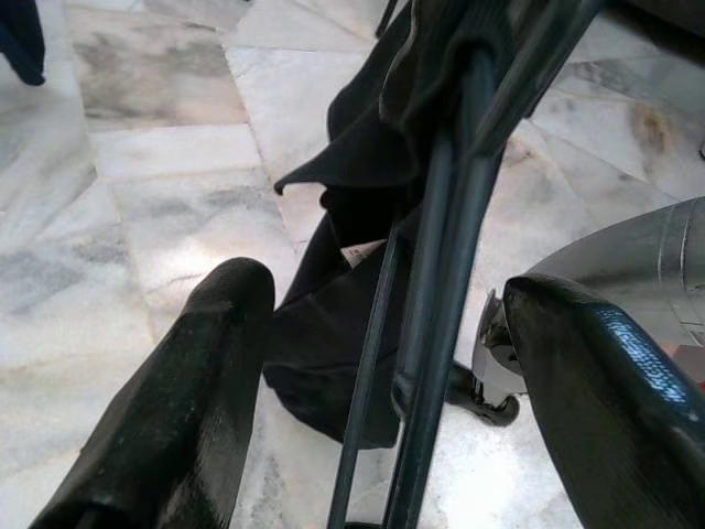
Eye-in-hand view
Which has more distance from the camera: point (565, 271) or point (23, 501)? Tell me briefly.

Point (23, 501), by depth.

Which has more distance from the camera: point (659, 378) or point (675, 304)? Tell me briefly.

Point (675, 304), by depth.

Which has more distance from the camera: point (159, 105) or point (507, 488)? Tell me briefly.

Point (159, 105), by depth.

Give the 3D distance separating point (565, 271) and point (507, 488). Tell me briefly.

Looks like 482 mm.

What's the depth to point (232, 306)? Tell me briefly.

Approximately 74 mm.

